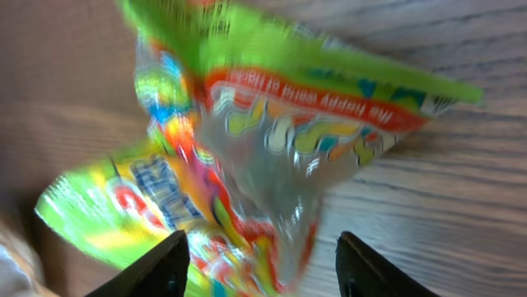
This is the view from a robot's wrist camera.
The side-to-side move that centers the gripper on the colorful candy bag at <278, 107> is 0.7 centimeters to the right.
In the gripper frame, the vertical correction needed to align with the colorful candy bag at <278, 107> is 4.1 centimeters up.
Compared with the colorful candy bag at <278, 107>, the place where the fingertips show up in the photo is lower.
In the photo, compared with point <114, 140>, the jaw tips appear lower.
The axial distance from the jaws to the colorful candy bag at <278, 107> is 3.1 centimeters.
